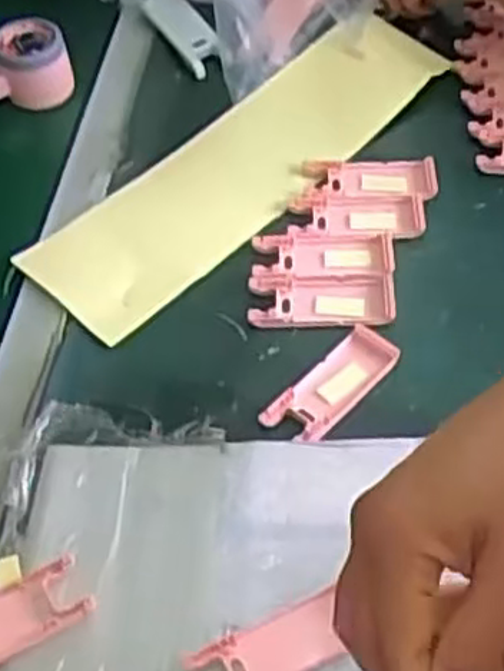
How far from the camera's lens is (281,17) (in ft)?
2.917

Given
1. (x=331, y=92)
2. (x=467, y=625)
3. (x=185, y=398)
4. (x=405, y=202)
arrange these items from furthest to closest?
(x=331, y=92)
(x=405, y=202)
(x=185, y=398)
(x=467, y=625)

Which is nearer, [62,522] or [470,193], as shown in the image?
[62,522]

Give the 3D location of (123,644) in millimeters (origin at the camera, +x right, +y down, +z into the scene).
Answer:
(-72, 175, 528)

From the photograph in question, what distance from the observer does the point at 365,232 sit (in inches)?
28.53

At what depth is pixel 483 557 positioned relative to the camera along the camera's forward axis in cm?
29.9

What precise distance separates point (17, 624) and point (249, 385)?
221 mm

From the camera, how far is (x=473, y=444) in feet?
1.037

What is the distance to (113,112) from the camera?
81.8 centimetres

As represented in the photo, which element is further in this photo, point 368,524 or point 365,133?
point 365,133

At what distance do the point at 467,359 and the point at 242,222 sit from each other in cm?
21.3

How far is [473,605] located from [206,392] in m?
0.373

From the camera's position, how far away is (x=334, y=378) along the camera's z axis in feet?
2.113

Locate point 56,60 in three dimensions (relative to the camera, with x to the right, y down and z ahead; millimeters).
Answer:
(-161, -227, 807)

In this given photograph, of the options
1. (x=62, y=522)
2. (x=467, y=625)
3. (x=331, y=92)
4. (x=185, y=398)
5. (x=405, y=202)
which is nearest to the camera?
(x=467, y=625)

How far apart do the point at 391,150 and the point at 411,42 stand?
0.144 metres

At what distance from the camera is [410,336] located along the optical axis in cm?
66.0

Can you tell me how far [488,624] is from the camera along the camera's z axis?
298 mm

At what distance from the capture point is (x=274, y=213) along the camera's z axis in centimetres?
74.0

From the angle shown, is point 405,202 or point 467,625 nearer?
point 467,625

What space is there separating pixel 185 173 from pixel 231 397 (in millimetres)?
203

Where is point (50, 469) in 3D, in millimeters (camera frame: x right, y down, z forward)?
(-126, 85, 598)

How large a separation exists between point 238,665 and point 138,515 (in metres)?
0.109
